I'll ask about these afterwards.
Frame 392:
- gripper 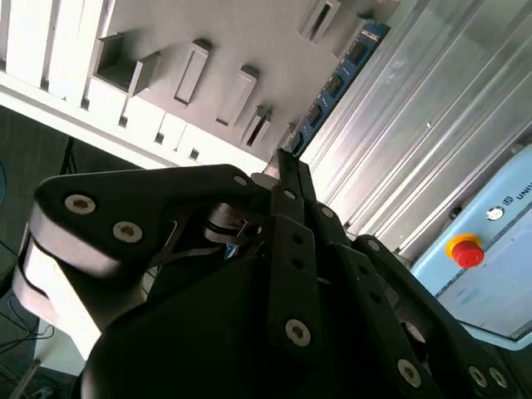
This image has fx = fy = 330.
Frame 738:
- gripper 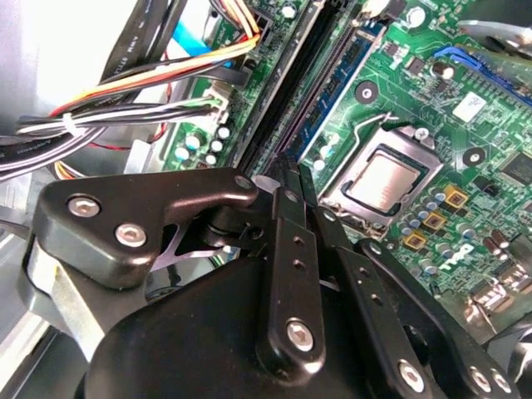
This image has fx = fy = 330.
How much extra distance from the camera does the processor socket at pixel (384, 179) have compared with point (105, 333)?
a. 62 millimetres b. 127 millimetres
b. 127 millimetres
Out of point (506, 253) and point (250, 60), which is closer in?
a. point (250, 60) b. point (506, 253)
a. point (250, 60)
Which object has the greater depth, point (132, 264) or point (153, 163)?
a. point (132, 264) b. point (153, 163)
b. point (153, 163)
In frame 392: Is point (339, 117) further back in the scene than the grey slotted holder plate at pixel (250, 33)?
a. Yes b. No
a. Yes
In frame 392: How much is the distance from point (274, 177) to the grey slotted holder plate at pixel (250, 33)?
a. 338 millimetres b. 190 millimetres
b. 190 millimetres
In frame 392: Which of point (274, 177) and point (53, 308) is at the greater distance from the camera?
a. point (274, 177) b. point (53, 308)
a. point (274, 177)
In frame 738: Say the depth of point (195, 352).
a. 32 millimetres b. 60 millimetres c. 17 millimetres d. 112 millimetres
b. 60 millimetres
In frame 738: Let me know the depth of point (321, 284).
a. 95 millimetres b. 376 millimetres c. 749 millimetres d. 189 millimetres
a. 95 millimetres
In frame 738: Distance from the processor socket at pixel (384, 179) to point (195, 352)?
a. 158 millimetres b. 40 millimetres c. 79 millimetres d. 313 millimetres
a. 158 millimetres
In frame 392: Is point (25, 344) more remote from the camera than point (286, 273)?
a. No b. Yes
b. Yes
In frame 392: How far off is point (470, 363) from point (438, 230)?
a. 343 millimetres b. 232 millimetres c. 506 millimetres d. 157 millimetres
a. 343 millimetres
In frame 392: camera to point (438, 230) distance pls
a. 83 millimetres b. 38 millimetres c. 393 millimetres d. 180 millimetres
c. 393 millimetres
